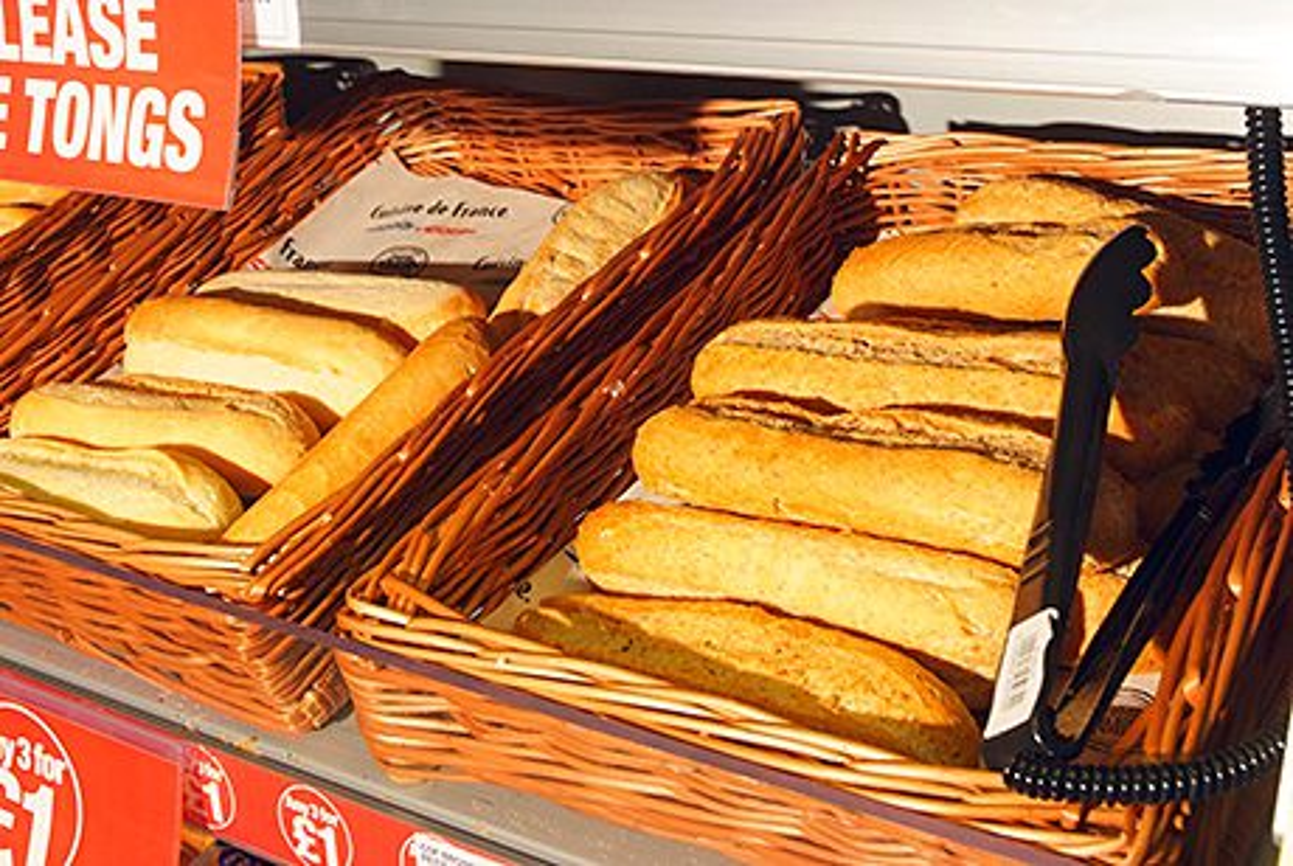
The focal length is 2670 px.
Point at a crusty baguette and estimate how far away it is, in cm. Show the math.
Pixel: (824, 580)
Endpoints: (583, 530), (1089, 631)
Span in the image = sqrt((1089 - 583)^2 + (631 - 530)^2) = 516 px
True span: about 24.4 cm
Depth = focal length * true span / span in the image = 2670 * 24.4 / 516 = 126.3 cm
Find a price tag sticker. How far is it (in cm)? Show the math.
Pixel: (209, 791)
Endpoints: (195, 746), (220, 828)
Span in the image = sqrt((220 - 195)^2 + (828 - 746)^2) = 86 px
True span: about 4.3 cm
Depth = focal length * true span / span in the image = 2670 * 4.3 / 86 = 133.5 cm
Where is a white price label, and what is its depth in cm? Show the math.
Pixel: (1021, 673)
Endpoints: (990, 738), (1047, 608)
Span in the image = sqrt((1047 - 990)^2 + (738 - 608)^2) = 142 px
True span: about 5.3 cm
Depth = focal length * true span / span in the image = 2670 * 5.3 / 142 = 99.7 cm
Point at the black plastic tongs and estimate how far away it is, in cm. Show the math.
Pixel: (1069, 501)
Endpoints: (1007, 766), (1125, 231)
Span in the image = sqrt((1125 - 1007)^2 + (766 - 231)^2) = 548 px
True span: about 20.8 cm
Depth = focal length * true span / span in the image = 2670 * 20.8 / 548 = 101.3 cm
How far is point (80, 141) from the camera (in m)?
1.294
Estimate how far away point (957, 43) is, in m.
0.937
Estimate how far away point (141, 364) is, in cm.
161.7
